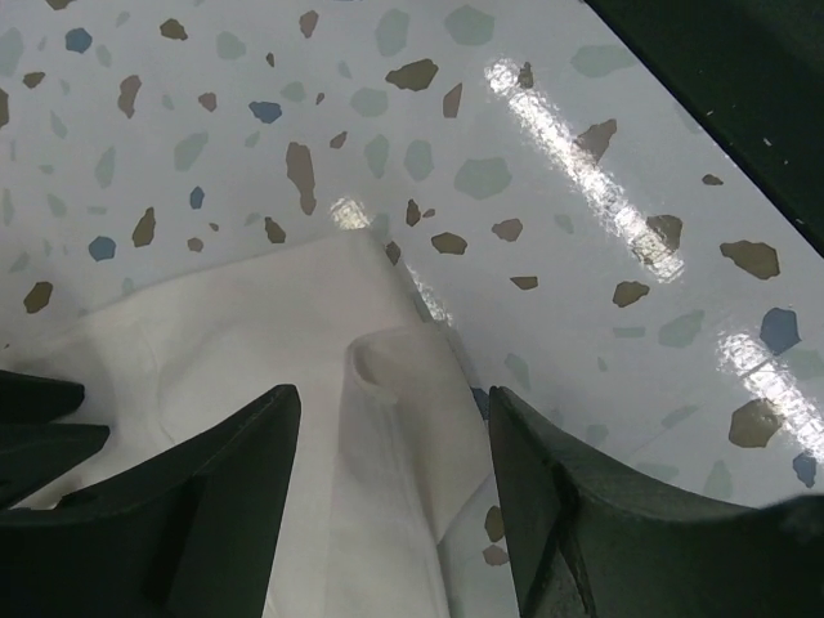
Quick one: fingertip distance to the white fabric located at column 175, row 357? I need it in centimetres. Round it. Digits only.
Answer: 13
